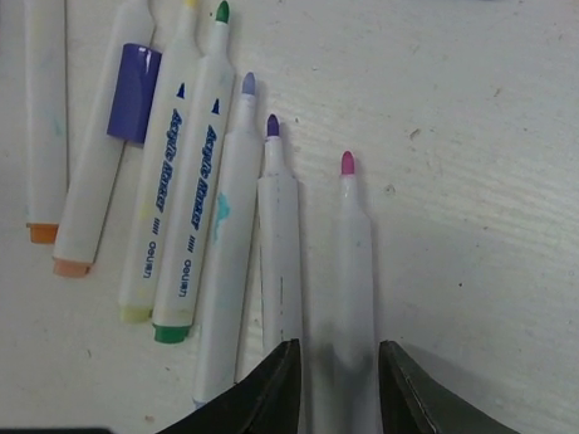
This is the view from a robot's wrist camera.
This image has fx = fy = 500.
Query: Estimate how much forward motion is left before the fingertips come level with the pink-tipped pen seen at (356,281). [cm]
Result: About 1.4 cm.
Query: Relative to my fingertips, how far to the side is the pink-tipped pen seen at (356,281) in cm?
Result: Roughly 0.5 cm to the right for the pink-tipped pen seen at (356,281).
